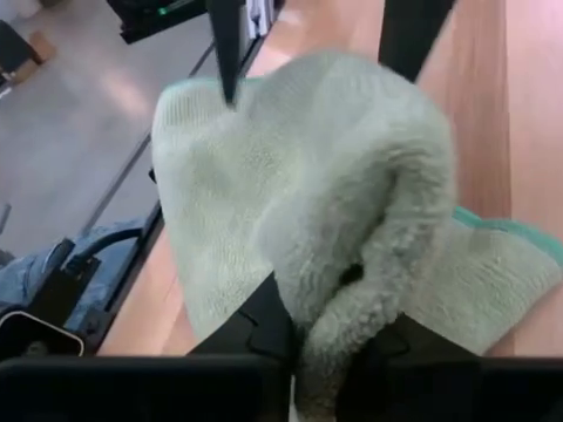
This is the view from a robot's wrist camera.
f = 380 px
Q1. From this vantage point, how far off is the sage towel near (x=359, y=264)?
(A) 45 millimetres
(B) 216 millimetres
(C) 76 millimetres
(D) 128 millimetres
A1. (C)

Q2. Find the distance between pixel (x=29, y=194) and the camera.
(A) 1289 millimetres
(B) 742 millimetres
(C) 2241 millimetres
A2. (C)

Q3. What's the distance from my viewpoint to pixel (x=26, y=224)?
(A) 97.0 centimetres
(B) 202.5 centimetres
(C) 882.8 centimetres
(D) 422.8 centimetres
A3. (B)

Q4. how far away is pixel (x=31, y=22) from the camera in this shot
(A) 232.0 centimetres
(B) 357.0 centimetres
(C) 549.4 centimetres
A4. (B)

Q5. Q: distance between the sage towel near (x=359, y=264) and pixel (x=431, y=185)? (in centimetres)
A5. 2.0 centimetres

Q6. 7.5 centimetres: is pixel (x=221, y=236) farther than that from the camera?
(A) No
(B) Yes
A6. (B)

